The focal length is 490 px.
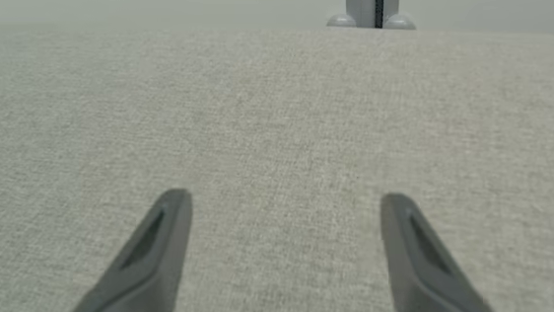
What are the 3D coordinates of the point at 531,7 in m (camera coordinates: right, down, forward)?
(0.284, -0.166, 0.532)

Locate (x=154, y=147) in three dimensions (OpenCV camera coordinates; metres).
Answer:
(-0.055, -0.004, 0.216)

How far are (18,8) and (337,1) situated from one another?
0.501 m

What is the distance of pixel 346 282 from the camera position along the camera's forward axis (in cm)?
15.0

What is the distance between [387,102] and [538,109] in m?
0.068

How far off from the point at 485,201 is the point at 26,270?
0.164 m

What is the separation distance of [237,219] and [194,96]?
9.7cm

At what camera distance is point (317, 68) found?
0.267 m

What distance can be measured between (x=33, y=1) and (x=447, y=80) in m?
0.697

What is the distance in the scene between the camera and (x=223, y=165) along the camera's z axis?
0.201 metres

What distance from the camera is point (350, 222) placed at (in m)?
0.169

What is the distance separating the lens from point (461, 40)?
30.0cm

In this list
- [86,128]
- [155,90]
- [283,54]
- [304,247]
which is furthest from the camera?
[283,54]

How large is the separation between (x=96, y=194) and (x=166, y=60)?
0.402ft

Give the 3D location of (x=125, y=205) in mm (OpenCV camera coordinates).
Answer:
(-58, 19, 187)

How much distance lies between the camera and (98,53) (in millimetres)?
314

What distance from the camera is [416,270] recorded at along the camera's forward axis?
3.23 inches

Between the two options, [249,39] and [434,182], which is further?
[249,39]

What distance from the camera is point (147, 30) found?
351 millimetres

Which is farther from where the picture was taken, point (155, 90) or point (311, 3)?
point (311, 3)

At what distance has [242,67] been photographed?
10.85 inches

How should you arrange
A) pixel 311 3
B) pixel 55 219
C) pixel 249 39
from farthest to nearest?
pixel 311 3 → pixel 249 39 → pixel 55 219
